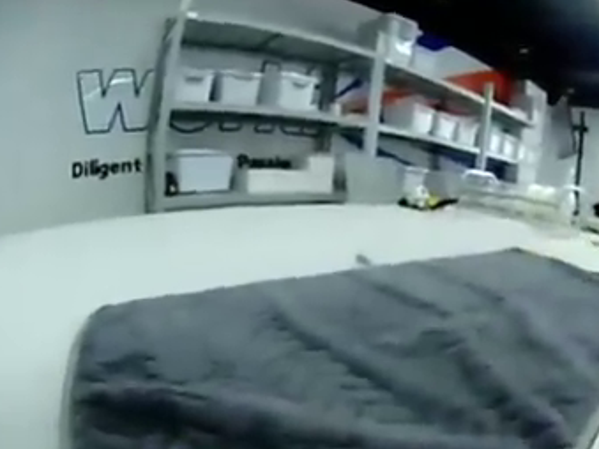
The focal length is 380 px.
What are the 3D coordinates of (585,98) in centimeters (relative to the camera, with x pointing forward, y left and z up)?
(462.1, -440.5, 238.6)

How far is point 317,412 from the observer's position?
6.75 inches

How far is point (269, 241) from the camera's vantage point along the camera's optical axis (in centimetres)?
65.5

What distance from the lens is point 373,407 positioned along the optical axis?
0.176 metres

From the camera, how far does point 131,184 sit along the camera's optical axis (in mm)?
2539

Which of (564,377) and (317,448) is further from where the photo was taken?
(564,377)

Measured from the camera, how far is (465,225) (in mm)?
1039

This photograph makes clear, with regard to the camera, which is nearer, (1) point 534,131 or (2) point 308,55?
(2) point 308,55

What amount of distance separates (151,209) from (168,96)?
0.901 m

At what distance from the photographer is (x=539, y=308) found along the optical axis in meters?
0.318

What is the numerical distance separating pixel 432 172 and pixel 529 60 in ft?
8.937

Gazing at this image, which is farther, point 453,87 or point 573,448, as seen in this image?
point 453,87

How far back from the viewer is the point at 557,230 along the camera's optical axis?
40.34 inches

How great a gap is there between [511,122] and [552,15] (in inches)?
67.70

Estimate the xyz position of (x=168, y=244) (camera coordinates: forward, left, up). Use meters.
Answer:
(0.615, 0.225, -0.025)

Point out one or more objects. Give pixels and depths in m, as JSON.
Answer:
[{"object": "towel", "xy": [359, 407], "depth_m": 0.177}]

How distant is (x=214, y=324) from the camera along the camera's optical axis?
0.286 meters

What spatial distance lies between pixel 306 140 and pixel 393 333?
3.068 m
